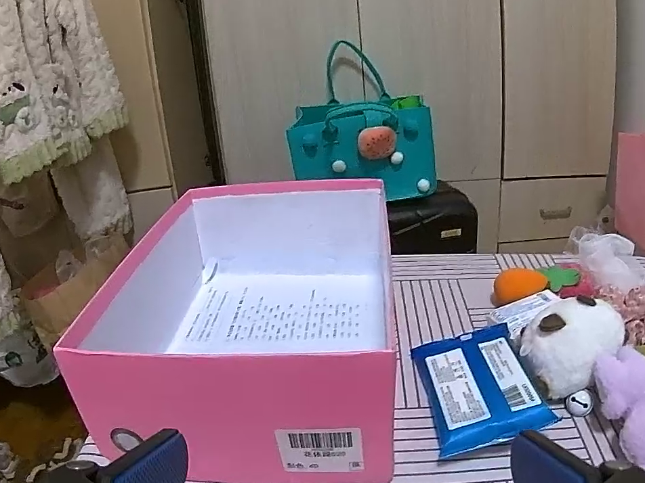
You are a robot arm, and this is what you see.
> With y measured upward from the image's bottom edge, which of the orange carrot plush @ (522, 283) or the fluffy robe comes first when sorting by y ascending?
The orange carrot plush
> From the camera's view, the space between the white plush @ (576, 346) and the fluffy robe lies on which side of the fluffy robe, left or right?
Right
> Using clock directions with 12 straight ahead, is the blue wipes pack nearer 3 o'clock or 9 o'clock for someone behind the camera facing the same way?
3 o'clock
> If the white plush @ (576, 346) and the fluffy robe swapped places, would the white plush @ (576, 346) end up farther left in the picture?
Yes
> For an observer way out past the orange carrot plush @ (522, 283) and the fluffy robe, facing the camera, which would be the foreground object, the fluffy robe or the orange carrot plush @ (522, 283)?
The fluffy robe
